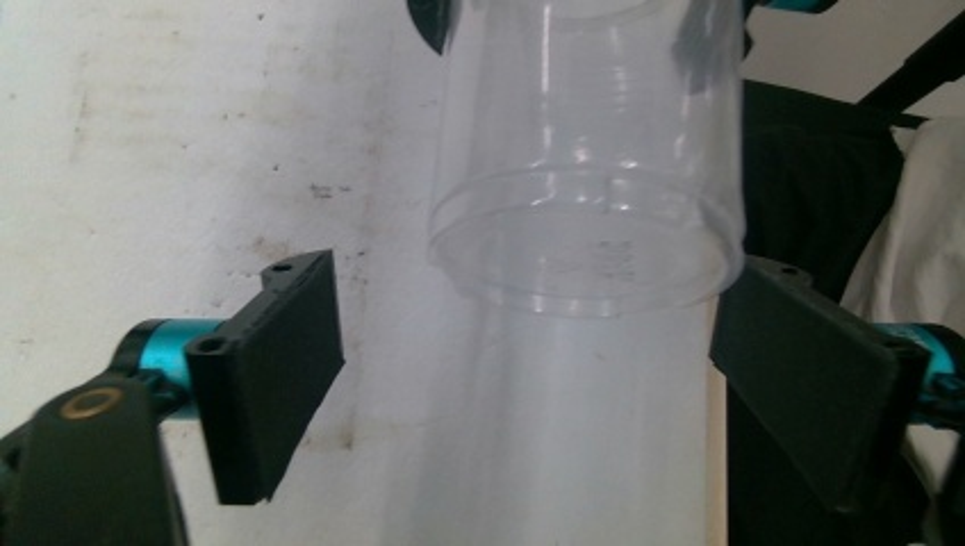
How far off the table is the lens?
0.198 meters.
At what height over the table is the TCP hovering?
0.086 meters.
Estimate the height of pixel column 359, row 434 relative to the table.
0.000 meters.
